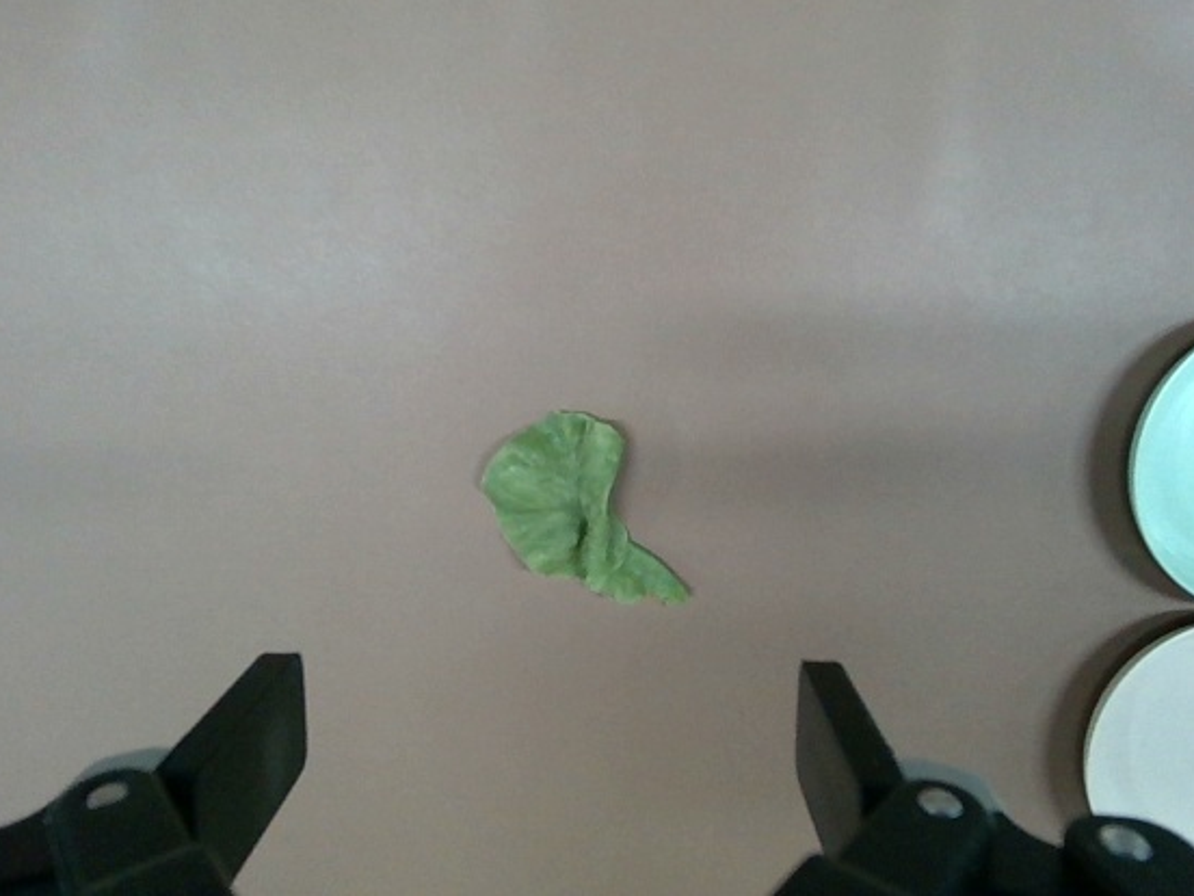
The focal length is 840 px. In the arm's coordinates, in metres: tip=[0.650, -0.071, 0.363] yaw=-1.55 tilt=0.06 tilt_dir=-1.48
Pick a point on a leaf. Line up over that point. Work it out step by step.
Leaf: pixel (548, 483)
Going straight down, the gripper lands at: (557, 438)
Gap right in the picture: about -0.006 m
Gap up in the picture: about -0.028 m
Picture right, in the arm's axes = (cos(yaw), sin(yaw)) = (cos(-1.55), sin(-1.55)) = (0.021, -1.000)
Picture up, in the arm's axes = (-sin(yaw), cos(yaw)) = (1.000, 0.021)
Move = gap right * picture right + gap up * picture up = -0.006 * (0.021, -1.000) + (-0.028) * (1.000, 0.021) = (-0.028, 0.005) m
Target = tip + move = (0.650, -0.071) + (-0.028, 0.005) = (0.622, -0.066) m
Distance to move = sqrt((-0.028)^2 + 0.005^2) = 0.028 m
Lined up before moving (within 0.02 m)? 0.028 >= 0.02, so no
